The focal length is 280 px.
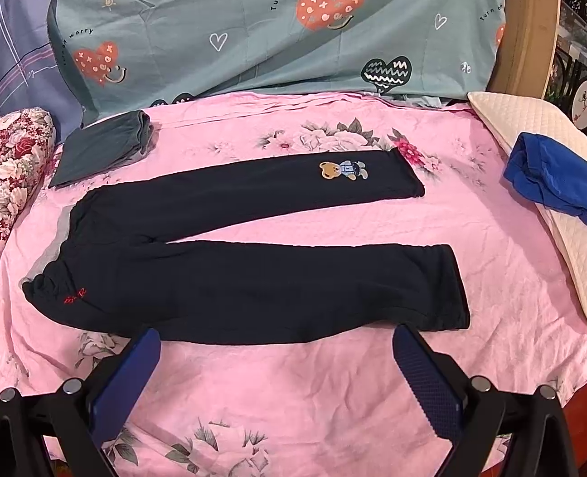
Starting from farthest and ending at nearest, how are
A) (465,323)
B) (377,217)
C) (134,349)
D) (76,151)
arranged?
1. (76,151)
2. (377,217)
3. (465,323)
4. (134,349)

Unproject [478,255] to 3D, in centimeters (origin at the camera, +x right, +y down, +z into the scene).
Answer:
(29.3, 2.4, 37.0)

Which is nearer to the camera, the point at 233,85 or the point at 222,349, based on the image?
the point at 222,349

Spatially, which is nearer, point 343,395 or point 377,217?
point 343,395

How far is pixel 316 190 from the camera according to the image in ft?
1.411

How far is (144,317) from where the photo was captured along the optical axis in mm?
296

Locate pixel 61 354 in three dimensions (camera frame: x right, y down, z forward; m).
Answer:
(-0.316, 0.158, 0.258)

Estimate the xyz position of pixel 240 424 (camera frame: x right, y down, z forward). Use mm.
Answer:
(-50, 182, 226)

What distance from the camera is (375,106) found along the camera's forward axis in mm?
603

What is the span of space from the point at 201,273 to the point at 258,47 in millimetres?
519

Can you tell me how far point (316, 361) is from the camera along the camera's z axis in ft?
0.894

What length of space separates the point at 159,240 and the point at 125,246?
0.178ft

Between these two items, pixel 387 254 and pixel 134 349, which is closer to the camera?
pixel 134 349

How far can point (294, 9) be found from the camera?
0.467 metres

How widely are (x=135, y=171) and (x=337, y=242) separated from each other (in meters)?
0.423

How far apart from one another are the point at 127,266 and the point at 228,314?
16.9 centimetres

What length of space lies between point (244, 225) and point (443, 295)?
0.287m

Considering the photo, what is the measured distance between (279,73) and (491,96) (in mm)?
580

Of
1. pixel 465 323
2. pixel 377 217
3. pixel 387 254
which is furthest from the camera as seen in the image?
pixel 377 217

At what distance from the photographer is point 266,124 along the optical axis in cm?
55.6

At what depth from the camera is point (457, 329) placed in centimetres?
28.7

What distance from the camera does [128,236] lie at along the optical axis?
0.371 meters

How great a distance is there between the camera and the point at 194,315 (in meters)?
0.298
